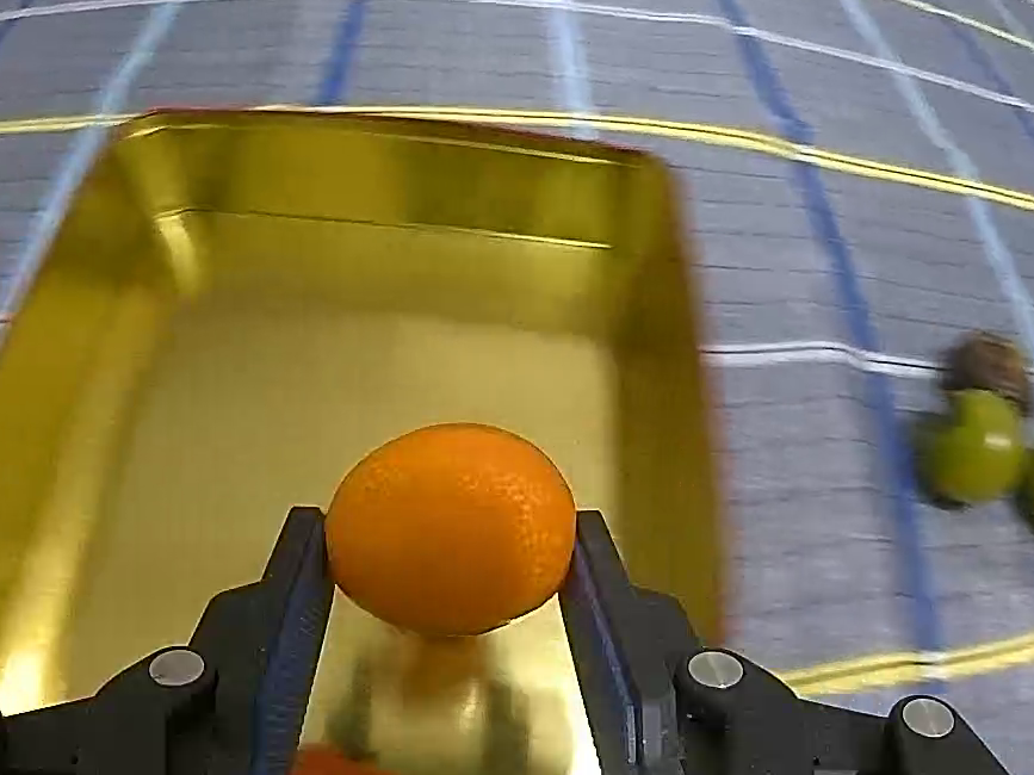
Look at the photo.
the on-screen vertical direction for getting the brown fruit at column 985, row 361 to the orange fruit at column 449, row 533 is down
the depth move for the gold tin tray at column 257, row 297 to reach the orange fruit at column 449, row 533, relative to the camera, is closer
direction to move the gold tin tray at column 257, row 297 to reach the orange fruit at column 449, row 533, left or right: right
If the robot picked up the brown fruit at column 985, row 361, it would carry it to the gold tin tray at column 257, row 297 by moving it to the left in the frame.
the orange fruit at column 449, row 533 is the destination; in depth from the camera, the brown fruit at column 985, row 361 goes closer
